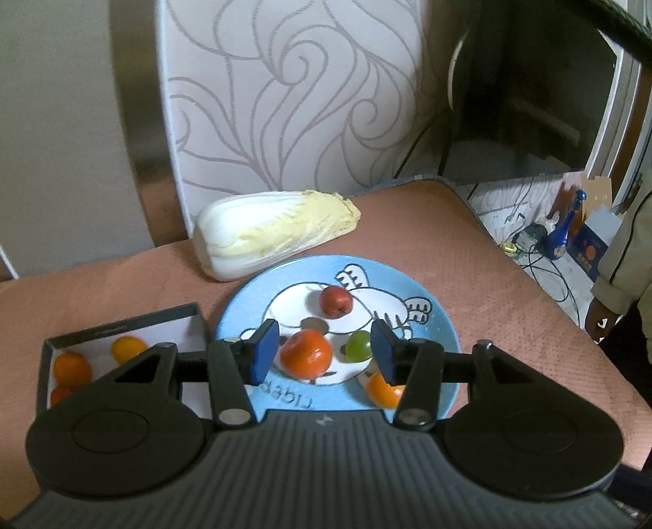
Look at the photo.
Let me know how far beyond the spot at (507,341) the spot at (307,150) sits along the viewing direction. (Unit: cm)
My estimate is 20.1 centimeters.
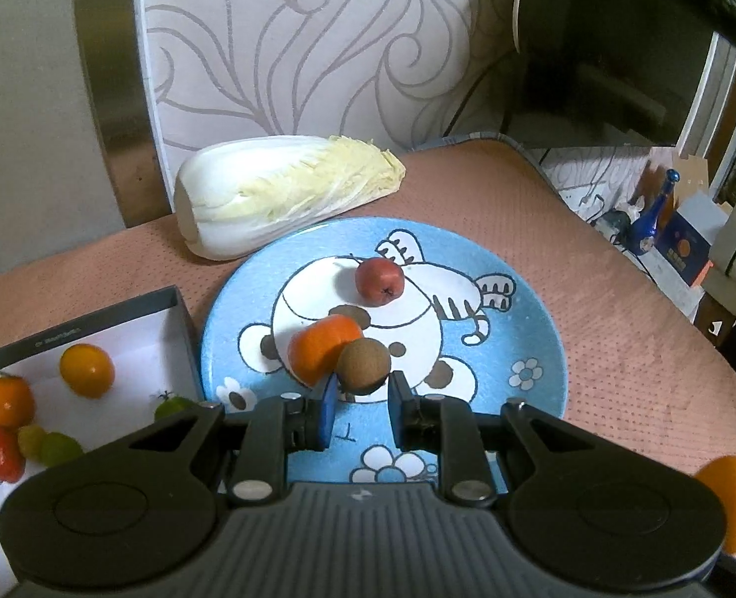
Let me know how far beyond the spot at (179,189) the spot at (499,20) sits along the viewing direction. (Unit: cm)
My estimate is 18.0 centimeters.
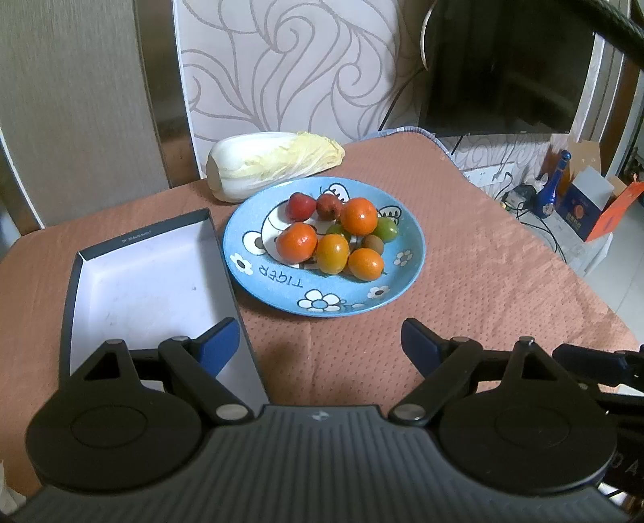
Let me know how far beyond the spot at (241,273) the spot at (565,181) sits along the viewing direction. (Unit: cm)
My estimate is 65.1 centimeters.
